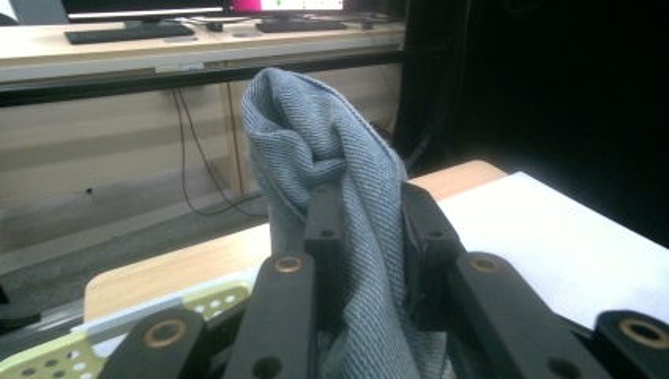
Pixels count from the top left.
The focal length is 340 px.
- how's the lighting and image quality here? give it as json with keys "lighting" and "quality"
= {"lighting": "bright on the left and over the white surface, very dark in the upper right", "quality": "a bit soft and grainy, but the main things are easy to make out"}
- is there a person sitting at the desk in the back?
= no, nobody is sitting there.
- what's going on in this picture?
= a black gripper is holding up a bunched piece of blue denim over a wooden table, with a desk, keyboards and monitors in the background.
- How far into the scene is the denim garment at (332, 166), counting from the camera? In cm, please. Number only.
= 10.4
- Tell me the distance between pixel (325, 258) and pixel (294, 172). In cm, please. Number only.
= 4.1
